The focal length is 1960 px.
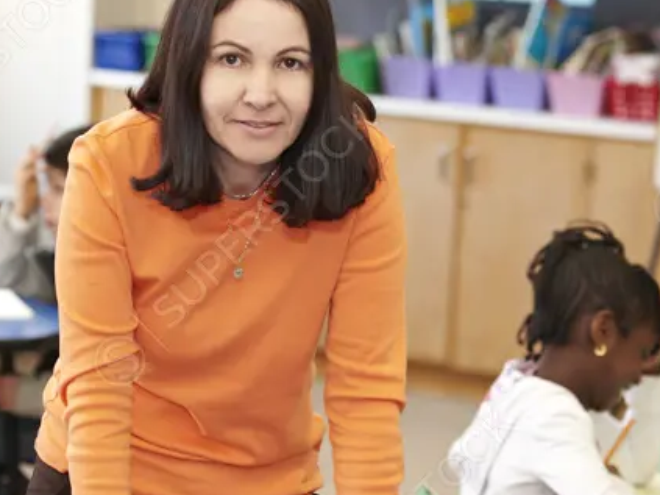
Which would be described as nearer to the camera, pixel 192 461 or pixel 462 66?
pixel 192 461

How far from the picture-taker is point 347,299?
6.52 feet

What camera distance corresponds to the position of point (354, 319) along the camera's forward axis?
1.99 meters

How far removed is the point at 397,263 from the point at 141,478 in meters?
0.34

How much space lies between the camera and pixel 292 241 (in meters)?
1.95

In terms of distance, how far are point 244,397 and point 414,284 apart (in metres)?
4.59

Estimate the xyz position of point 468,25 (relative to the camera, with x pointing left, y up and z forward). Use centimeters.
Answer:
(-47, 75, 665)

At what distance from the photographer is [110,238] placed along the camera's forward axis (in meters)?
1.89

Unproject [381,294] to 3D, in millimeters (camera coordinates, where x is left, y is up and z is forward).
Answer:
(-52, -48, 1994)

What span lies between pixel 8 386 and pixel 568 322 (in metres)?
1.72

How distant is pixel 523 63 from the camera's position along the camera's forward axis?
646cm

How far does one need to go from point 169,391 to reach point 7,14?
5008 mm

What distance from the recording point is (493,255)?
252 inches

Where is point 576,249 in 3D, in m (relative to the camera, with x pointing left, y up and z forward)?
(-0.34, 0.00, 2.74)

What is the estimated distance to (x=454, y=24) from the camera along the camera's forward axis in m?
6.58

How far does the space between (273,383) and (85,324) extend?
22 cm

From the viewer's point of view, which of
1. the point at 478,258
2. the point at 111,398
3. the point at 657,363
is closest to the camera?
the point at 111,398

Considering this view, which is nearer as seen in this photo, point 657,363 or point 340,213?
point 340,213

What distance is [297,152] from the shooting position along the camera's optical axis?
6.30 ft

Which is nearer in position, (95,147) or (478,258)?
(95,147)

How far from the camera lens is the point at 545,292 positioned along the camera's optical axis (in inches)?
108

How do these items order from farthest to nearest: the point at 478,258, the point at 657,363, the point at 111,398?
the point at 478,258 → the point at 657,363 → the point at 111,398

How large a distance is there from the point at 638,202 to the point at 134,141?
14.6 feet
